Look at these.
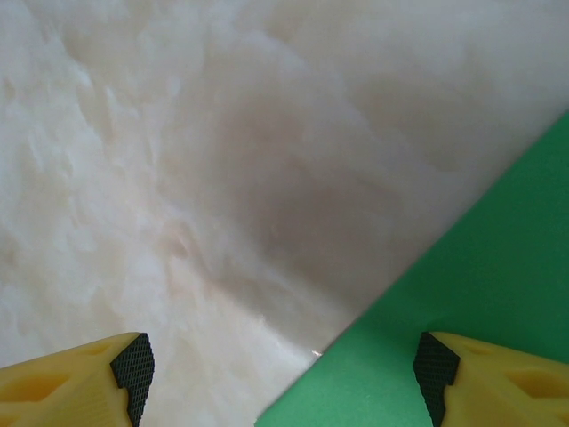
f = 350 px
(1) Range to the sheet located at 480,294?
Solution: 87 millimeters
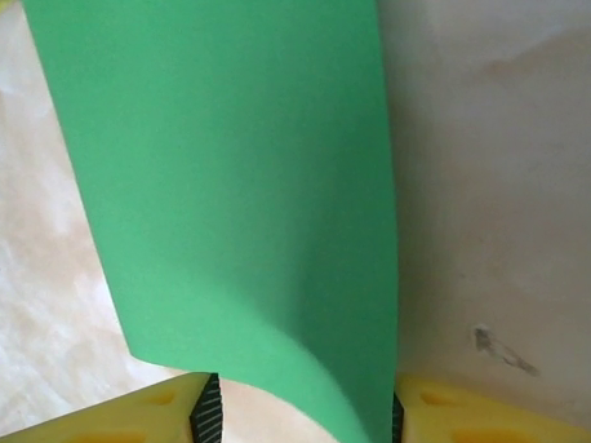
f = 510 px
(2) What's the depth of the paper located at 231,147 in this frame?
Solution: 97 millimeters
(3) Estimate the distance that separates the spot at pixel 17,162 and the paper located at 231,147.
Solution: 92 millimeters
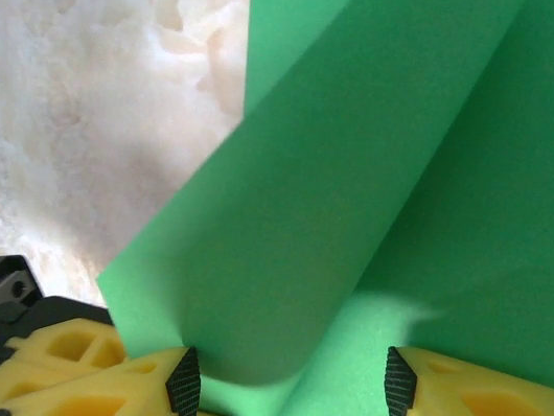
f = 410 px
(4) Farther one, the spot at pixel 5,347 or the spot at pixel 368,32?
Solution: the spot at pixel 5,347
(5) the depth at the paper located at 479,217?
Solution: 75 millimeters
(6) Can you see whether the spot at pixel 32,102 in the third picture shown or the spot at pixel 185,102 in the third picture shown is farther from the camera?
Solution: the spot at pixel 32,102 in the third picture shown
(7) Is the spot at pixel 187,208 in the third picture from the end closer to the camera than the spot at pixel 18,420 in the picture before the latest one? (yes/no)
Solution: yes
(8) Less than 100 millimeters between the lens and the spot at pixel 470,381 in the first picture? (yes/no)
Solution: yes
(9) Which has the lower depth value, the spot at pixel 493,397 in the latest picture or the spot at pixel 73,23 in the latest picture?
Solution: the spot at pixel 493,397 in the latest picture
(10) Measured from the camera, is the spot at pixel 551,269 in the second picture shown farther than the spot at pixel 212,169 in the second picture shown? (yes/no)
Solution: no
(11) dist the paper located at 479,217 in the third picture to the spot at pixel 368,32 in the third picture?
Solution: 39 millimeters
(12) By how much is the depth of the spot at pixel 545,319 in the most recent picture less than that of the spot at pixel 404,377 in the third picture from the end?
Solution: 26 millimeters
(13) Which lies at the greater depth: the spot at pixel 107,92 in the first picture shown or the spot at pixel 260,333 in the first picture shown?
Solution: the spot at pixel 107,92 in the first picture shown
